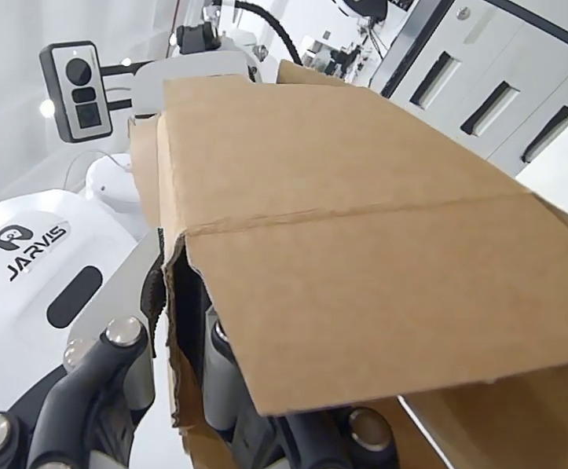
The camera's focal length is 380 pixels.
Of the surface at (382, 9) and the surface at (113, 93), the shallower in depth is the surface at (113, 93).
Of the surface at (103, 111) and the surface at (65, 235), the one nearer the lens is the surface at (103, 111).
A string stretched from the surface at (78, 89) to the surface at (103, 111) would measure 2.2 cm.
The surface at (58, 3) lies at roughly 344.3 cm from the camera.
